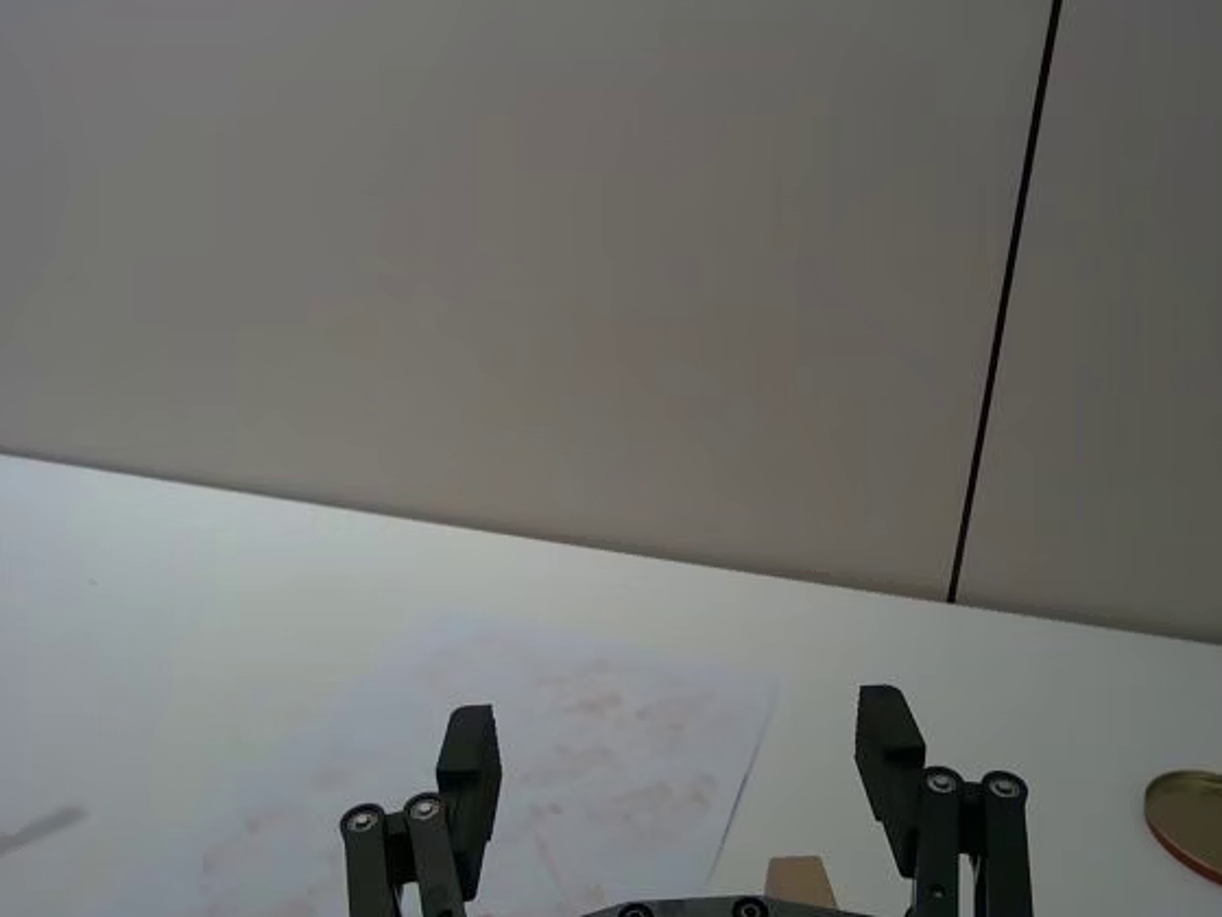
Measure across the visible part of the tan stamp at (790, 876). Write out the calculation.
Actual size ≈ 2.1 cm
Edges: (766, 872), (828, 883)
Size in pixels = √((828 - 766)² + (883 - 872)²) = 63 px
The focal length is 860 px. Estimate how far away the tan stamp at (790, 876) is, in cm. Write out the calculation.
Distance from the camera = focal length · actual size / size in pixels = 860 · 2.1 / 63 = 28.7 cm
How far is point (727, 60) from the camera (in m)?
0.44
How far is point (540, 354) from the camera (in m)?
0.54
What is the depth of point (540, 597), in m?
0.52
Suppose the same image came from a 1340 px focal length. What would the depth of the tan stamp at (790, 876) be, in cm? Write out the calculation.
Distance from the camera = focal length · actual size / size in pixels = 1340 · 2.1 / 63 = 44.7 cm
